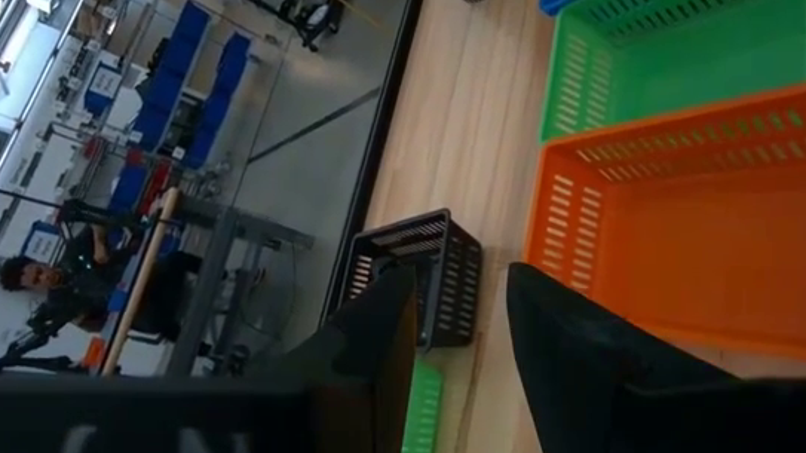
Along where the gripper points, the separation between its tips and the black basket at (425, 241) is 12.4 in.
The approach-axis offset between the TCP and the orange basket at (685, 220) is 6.7 in.
With respect to the gripper tips, the lateral displacement of the orange basket at (685, 220) is 5.7 in right.
The side of the gripper that the black basket at (425, 241) is on is the left.
